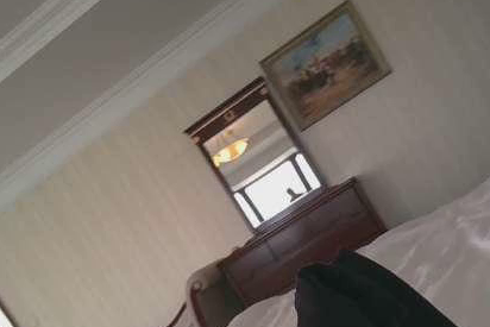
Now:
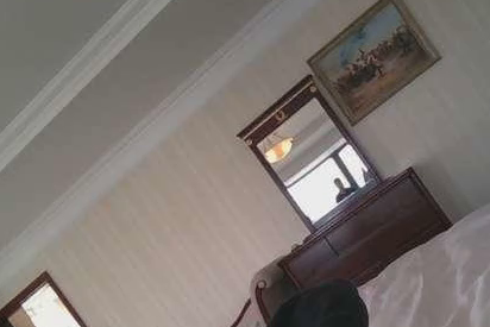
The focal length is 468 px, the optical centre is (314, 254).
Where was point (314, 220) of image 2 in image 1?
[257, 224]
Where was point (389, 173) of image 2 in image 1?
[334, 181]
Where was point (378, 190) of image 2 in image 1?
[321, 199]
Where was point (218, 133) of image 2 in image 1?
[164, 128]
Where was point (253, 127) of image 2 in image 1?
[201, 125]
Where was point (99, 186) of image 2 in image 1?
[35, 173]
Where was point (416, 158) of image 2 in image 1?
[362, 169]
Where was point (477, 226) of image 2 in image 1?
[393, 242]
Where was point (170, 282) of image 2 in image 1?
[106, 278]
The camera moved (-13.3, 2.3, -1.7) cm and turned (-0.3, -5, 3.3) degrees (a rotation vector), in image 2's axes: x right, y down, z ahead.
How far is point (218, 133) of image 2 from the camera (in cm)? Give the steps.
In image 1: (164, 128)
Lens distortion: small
With the camera's turn undone = (164, 128) rotated by (0.3, 5, -3.3) degrees = (201, 136)
Parallax in x = 201 - 218 = -17 px
Pixels from centre = 201 - 314 = -113 px
Depth = (focal length · move right - pixels from centre · move ahead) / parallax = (468 · (-13.3) - (-113) · (-1.7)) / (-17) = (-6224.4 - 192.1) / (-17) = -6416.5 / (-17) = 377.4 cm
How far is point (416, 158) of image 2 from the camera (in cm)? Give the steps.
In image 1: (362, 169)
Lens distortion: small
With the camera's turn undone = (362, 169) rotated by (0.3, 5, -3.3) degrees = (399, 162)
Parallax in x = 399 - 416 = -17 px
Pixels from centre = 399 - 314 = 85 px
Depth = (focal length · move right - pixels from centre · move ahead) / parallax = (468 · (-13.3) - 85 · (-1.7)) / (-17) = (-6224.4 - (-144.5)) / (-17) = -6079.9 / (-17) = 357.6 cm
